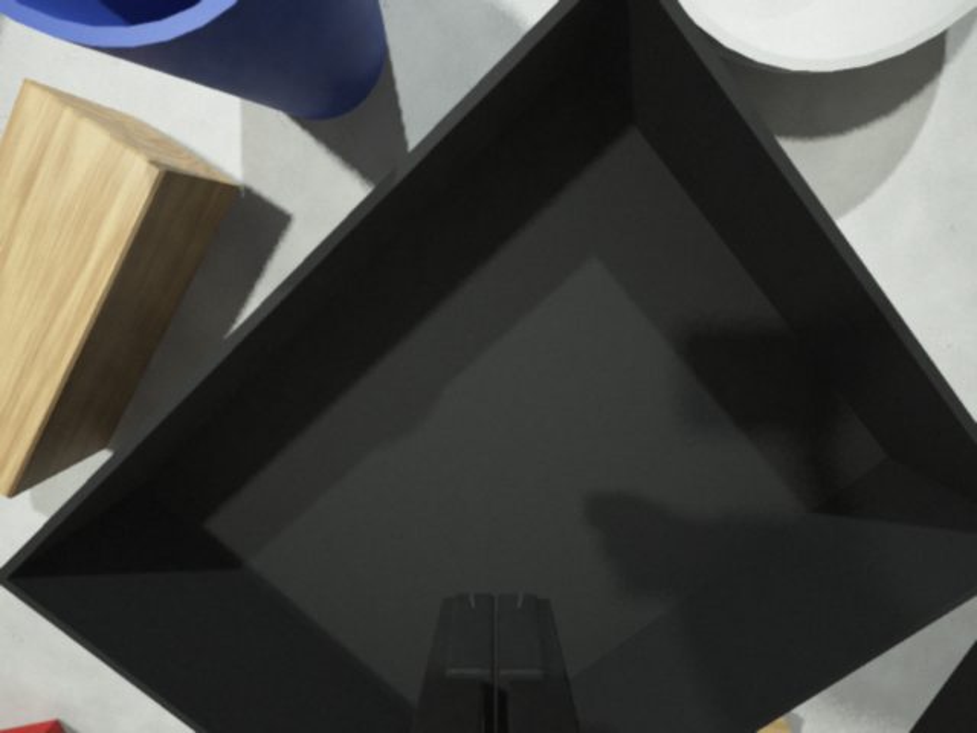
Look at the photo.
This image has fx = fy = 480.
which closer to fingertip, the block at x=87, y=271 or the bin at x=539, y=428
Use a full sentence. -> Of the two candidates, the block at x=87, y=271 and the bin at x=539, y=428, the one nearest the TCP is the bin.
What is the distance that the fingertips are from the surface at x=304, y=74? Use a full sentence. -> Measured at the fingertips, my distance to the surface at x=304, y=74 is 5.6 in.
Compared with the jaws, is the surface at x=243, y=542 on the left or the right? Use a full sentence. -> To center on the surface at x=243, y=542, the arm must translate left.
